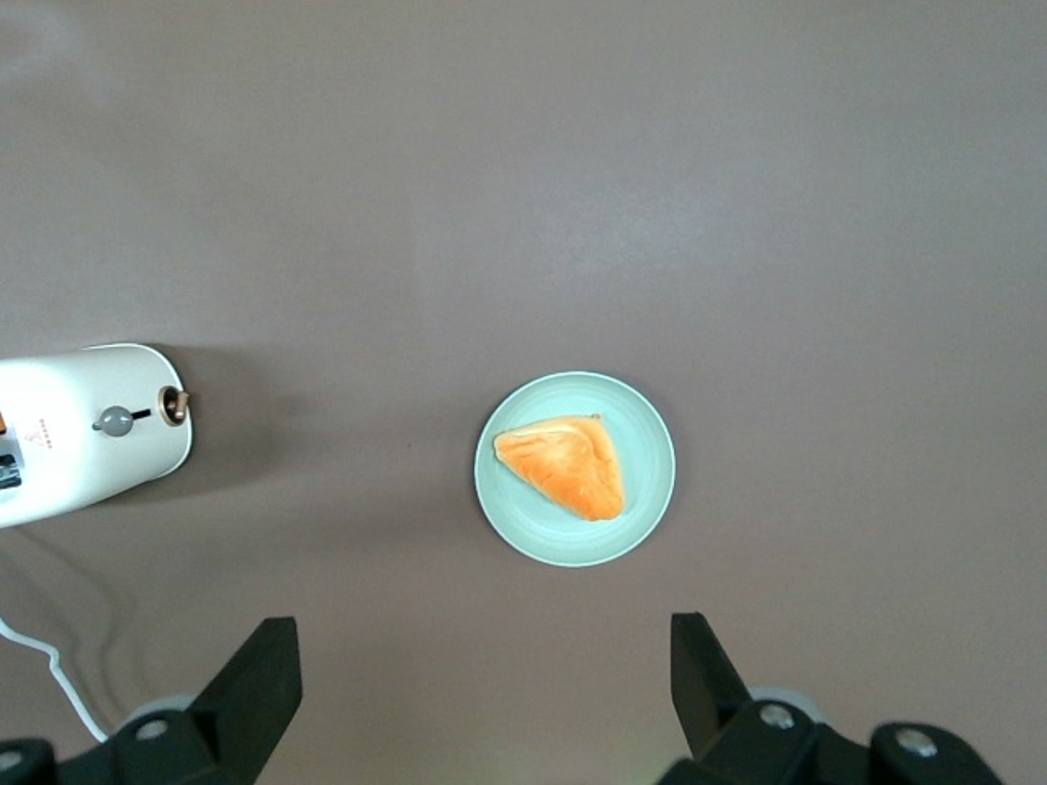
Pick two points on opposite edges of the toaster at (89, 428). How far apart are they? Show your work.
Actual size ≈ 12.5 cm
Edge pixels: (78, 352), (100, 499)
Apparent size = √((100 − 78)² + (499 − 352)²) = 149 px
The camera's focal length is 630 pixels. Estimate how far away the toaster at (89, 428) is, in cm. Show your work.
Distance = focal length × actual size ÷ apparent size = 630 × 12.5 ÷ 149 = 52.9 cm
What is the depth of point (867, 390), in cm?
64.6
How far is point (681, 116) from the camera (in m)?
0.608
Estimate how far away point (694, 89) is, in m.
0.605
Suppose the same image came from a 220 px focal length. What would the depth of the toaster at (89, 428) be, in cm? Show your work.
Distance = focal length × actual size ÷ apparent size = 220 × 12.5 ÷ 149 = 18.5 cm
